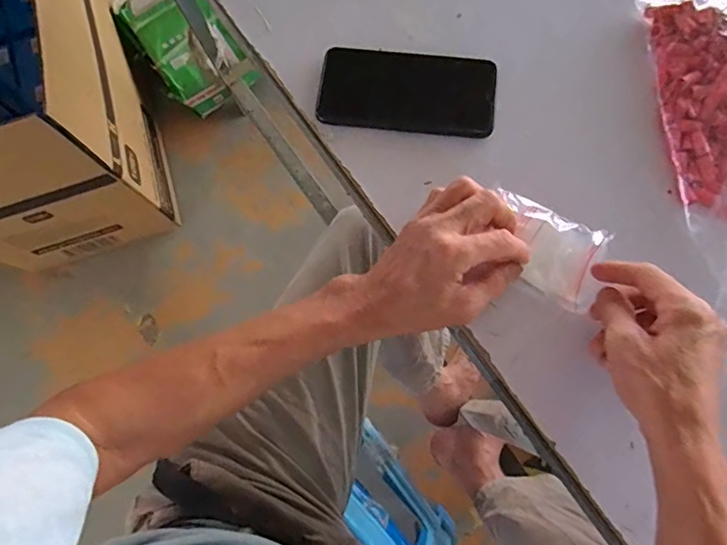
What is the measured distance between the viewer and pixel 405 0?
49.7 centimetres

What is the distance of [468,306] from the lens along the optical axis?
37.8cm

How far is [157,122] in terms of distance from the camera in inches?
53.40

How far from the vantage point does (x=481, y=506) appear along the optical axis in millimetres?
782

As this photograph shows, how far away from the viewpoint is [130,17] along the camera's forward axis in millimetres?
1267

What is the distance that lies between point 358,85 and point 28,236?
99.6 cm

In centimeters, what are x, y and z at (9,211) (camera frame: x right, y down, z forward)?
(-68.2, -11.8, 100.6)

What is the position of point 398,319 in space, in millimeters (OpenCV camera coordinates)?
(26, 36, 382)

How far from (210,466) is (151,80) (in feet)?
3.835

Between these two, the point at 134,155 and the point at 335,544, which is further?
the point at 134,155

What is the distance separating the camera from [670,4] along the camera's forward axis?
1.495ft

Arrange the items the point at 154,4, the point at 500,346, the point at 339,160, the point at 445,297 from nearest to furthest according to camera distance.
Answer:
the point at 445,297
the point at 500,346
the point at 339,160
the point at 154,4

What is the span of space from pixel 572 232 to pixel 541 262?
0.110 ft

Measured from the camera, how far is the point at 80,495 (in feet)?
1.040

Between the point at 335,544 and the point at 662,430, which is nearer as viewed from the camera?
the point at 662,430

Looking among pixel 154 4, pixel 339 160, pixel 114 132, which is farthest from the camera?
pixel 154 4

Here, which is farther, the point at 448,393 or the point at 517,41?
the point at 448,393

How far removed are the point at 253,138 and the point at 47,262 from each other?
1.910 feet

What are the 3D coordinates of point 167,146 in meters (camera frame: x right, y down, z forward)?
(-0.513, -0.331, 1.350)

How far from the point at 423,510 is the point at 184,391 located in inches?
25.90

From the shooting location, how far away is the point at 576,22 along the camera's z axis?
0.482 metres

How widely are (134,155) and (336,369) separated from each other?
79.3cm

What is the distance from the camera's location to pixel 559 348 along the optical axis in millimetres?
414
